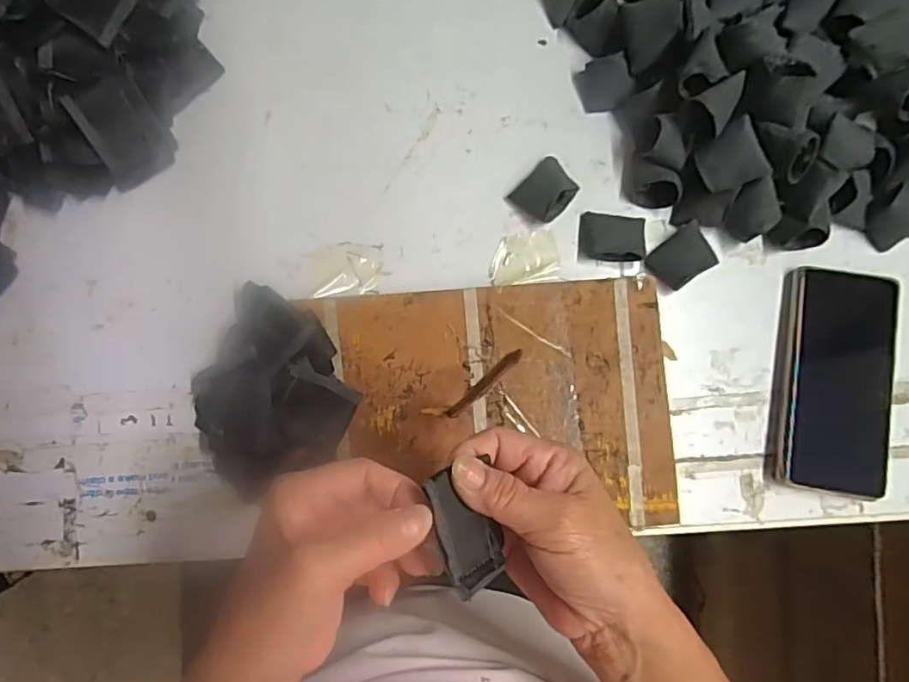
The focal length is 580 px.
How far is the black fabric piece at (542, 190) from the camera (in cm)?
42.9
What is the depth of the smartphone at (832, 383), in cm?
41.8
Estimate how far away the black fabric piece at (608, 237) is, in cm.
42.3
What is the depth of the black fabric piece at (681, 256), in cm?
42.1
